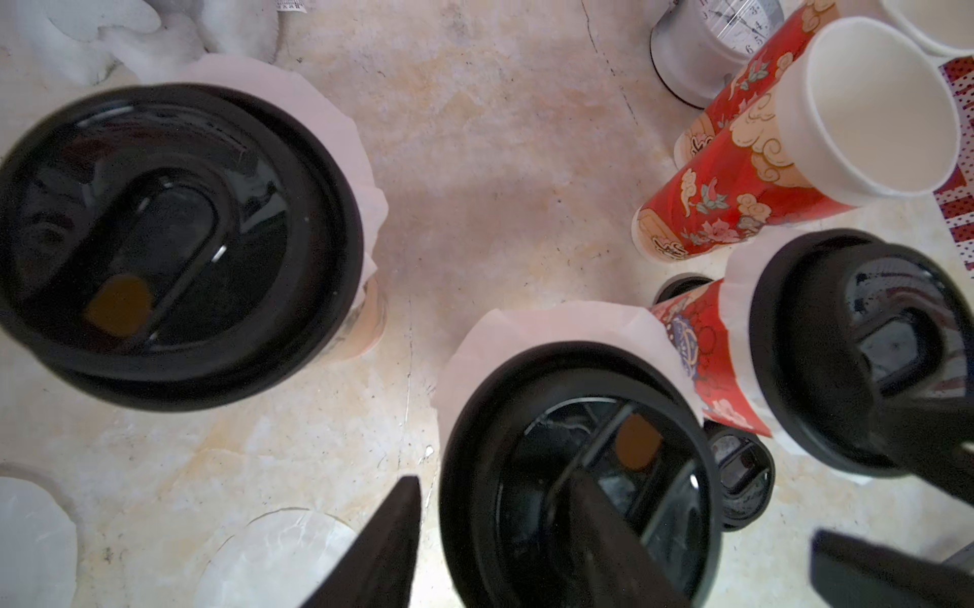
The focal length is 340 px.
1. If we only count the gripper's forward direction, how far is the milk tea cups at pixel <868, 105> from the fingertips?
14.7 centimeters
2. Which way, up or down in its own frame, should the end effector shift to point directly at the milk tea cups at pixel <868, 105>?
Up
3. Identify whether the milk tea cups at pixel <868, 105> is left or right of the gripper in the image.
Right
